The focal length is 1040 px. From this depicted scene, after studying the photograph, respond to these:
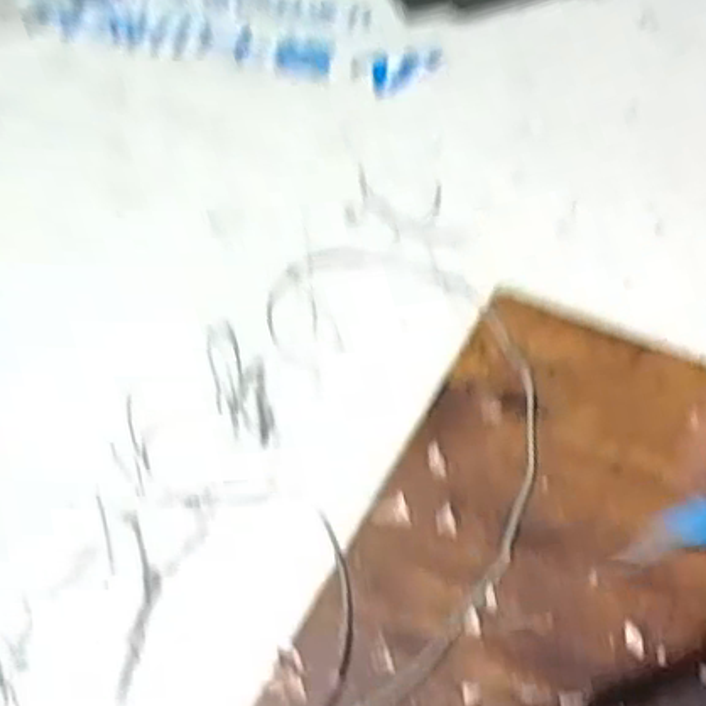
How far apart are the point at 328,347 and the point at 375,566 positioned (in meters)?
0.110

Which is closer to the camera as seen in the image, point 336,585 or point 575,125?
point 336,585

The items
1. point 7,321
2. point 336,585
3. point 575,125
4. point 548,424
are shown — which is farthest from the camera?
point 575,125

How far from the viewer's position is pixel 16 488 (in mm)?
400

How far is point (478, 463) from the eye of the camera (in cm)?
39.7

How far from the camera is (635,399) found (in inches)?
16.26

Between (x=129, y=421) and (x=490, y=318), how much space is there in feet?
0.503

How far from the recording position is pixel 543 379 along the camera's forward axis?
16.61 inches

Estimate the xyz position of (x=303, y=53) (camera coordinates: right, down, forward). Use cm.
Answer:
(-2.4, -15.6, 56.1)

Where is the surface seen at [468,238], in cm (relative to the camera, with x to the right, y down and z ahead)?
(5.4, -5.2, 47.7)

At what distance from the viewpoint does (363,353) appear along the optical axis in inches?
17.54

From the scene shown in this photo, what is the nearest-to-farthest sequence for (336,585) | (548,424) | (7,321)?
(336,585)
(548,424)
(7,321)

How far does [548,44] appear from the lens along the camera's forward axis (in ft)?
1.841

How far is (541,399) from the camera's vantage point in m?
0.414

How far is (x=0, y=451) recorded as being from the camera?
0.413 m

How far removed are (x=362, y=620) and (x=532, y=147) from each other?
0.264 meters

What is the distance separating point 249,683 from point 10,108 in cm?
30.5

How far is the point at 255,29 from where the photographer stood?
567mm

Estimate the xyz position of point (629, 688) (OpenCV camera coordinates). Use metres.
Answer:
(0.094, 0.114, 0.338)

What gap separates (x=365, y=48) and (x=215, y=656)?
336mm

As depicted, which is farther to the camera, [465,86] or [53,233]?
[465,86]

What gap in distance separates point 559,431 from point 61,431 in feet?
0.636

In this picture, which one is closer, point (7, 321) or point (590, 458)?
point (590, 458)
